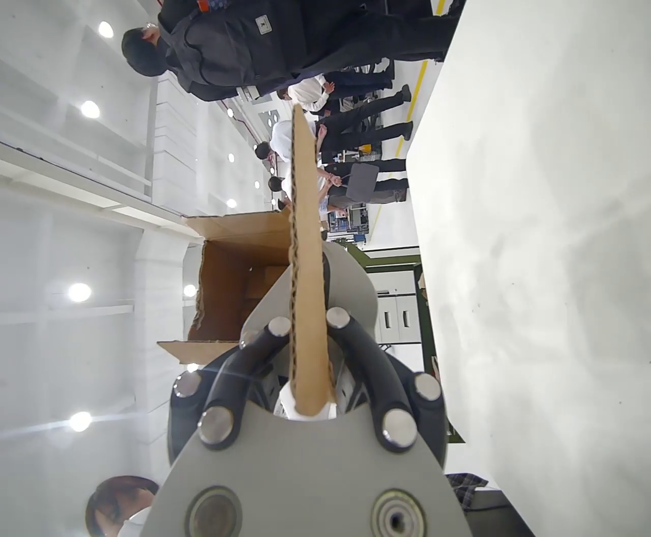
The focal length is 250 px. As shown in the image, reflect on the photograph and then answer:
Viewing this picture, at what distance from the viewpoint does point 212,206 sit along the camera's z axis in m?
5.257

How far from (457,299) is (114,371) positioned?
4.626 meters

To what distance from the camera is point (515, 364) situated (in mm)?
249

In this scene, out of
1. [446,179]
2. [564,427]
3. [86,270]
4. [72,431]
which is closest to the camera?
[564,427]

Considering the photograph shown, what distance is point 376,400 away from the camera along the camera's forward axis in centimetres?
6.4

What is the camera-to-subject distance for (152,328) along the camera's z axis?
12.691 ft

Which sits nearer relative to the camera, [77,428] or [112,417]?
[77,428]

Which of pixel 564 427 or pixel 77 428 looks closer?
pixel 564 427

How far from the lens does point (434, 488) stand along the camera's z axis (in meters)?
0.047

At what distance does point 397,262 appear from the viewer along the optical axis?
85.7cm

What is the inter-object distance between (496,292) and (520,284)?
4.4 centimetres

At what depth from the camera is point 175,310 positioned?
4.355 metres

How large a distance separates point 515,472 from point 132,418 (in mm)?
4760

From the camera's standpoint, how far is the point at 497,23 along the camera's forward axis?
0.687 feet

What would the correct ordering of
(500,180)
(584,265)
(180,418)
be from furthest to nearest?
1. (500,180)
2. (584,265)
3. (180,418)

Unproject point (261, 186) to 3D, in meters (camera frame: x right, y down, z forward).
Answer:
(-1.711, -1.910, 6.912)

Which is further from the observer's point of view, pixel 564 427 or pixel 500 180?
pixel 500 180

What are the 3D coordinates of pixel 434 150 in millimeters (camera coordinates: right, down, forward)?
(196, -179, 416)

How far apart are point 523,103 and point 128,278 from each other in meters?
5.106

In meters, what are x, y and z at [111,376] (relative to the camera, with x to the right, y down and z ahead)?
(-3.002, 1.754, 3.222)

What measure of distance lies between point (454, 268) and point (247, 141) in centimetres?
734.0

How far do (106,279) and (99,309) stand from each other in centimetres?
49.6

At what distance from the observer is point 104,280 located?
140.98 inches
